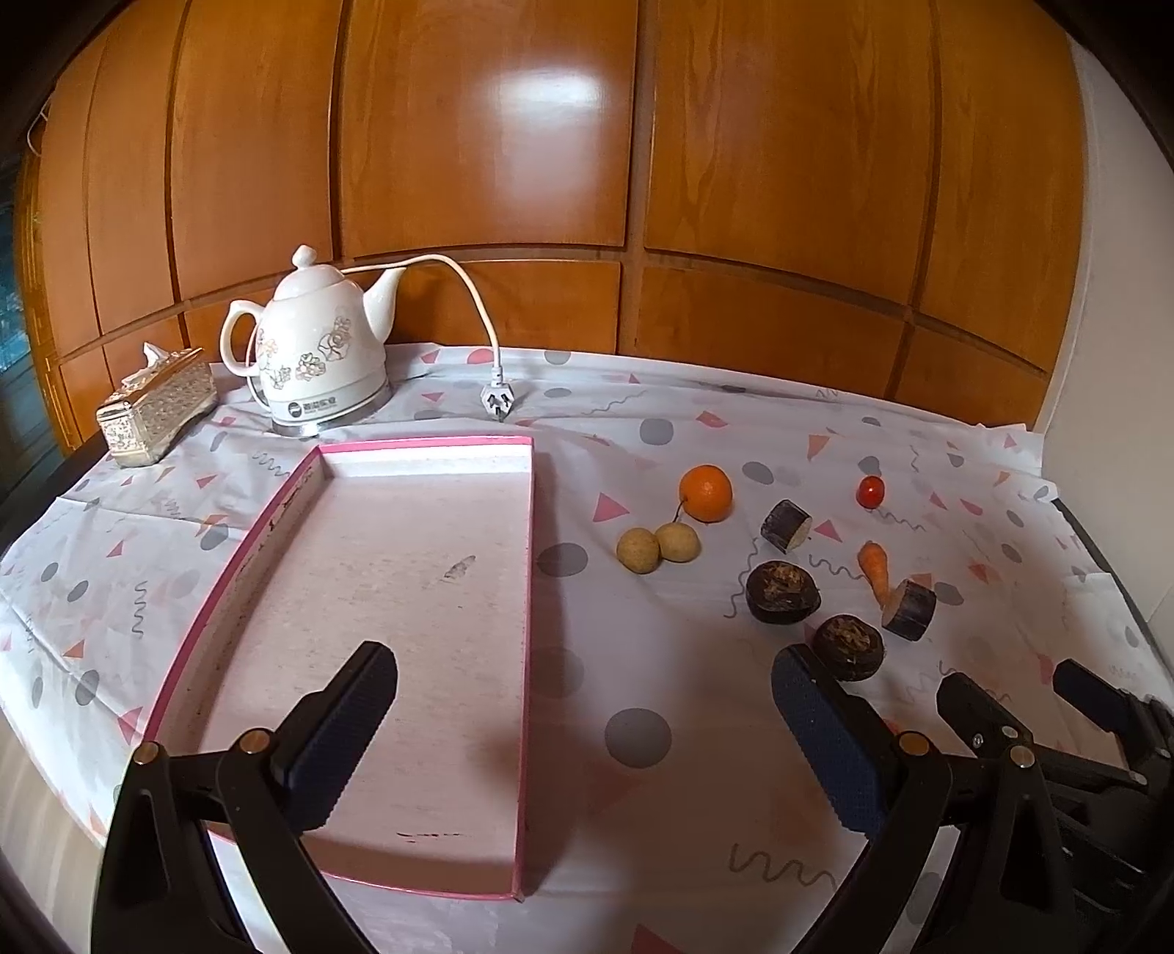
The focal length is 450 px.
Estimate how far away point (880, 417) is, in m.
0.501
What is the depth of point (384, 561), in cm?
26.8
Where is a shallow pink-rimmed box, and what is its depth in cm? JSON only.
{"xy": [401, 544], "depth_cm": 28.0}
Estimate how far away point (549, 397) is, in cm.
48.5
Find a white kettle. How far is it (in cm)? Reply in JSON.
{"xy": [323, 329], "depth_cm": 36.7}
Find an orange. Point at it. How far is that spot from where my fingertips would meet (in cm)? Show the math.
Where the fingertips would meet: at (582, 629), depth ≈ 13.1 cm
Orange: at (706, 492), depth ≈ 31.1 cm
Forward = object depth - fingertip depth = 31.1 - 13.1 = 18.0 cm
Right of the fingertips ≈ 8.8 cm
Down from the fingertips ≈ -4.9 cm
Total distance = sqrt(forward^2 + right^2 + down^2) = sqrt(18.0^2 + 8.8^2 + (-4.9)^2) = 20.6 cm
